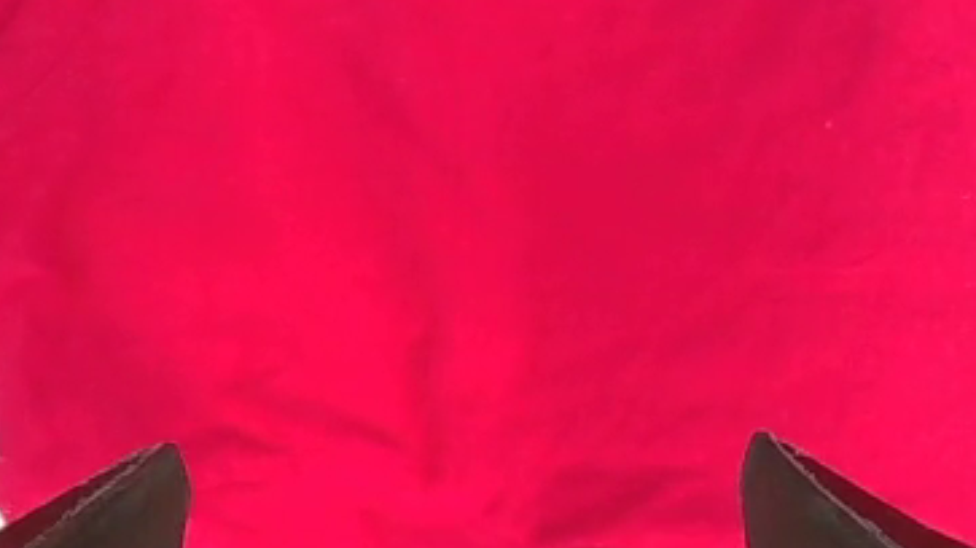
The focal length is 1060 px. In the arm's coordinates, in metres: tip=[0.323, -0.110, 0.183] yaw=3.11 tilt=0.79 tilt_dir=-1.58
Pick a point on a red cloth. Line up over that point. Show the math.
Red cloth: at (450, 108)
Spot straight below the gripper: (480, 353)
Gap right in the image ≈ -0.007 m
Gap up in the image ≈ 0.072 m
Image right, in the arm's axes = (cos(yaw), sin(yaw)) = (cos(3.11), sin(3.11)) = (-1.000, 0.032)
Image up, in the arm's axes = (-sin(yaw), cos(yaw)) = (-0.032, -1.000)
Move = gap right * image right + gap up * image up = -0.007 * (-1.000, 0.032) + 0.072 * (-0.032, -1.000) = (0.005, -0.072) m
Goal = tip + move = (0.323, -0.110) + (0.005, -0.072) = (0.328, -0.182) m
Length of the move = sqrt(0.005^2 + (-0.072)^2) = 0.072 m
Lined up before moving (within 0.02 m)? 0.072 >= 0.02, so no
